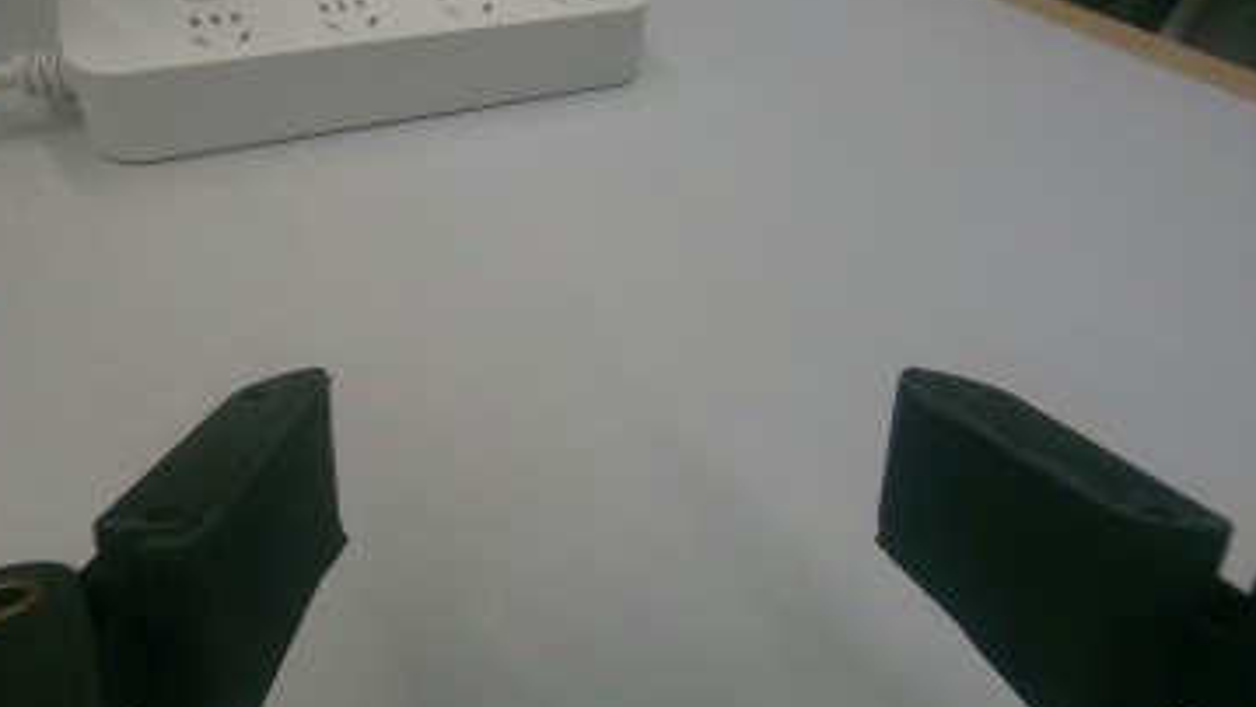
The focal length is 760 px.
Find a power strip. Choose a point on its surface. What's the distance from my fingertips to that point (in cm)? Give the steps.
Where the fingertips would meet: at (583, 407), depth ≈ 11.2 cm
Power strip: at (250, 57), depth ≈ 23.6 cm
Forward = object depth - fingertip depth = 23.6 - 11.2 = 12.4 cm
Right of the fingertips ≈ -9.4 cm
Down from the fingertips ≈ -10.2 cm
Total distance = sqrt(forward^2 + right^2 + down^2) = sqrt(12.4^2 + (-9.4)^2 + (-10.2)^2) = 18.6 cm
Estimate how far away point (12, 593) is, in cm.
6.2
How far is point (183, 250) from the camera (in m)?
0.219
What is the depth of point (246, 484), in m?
0.072
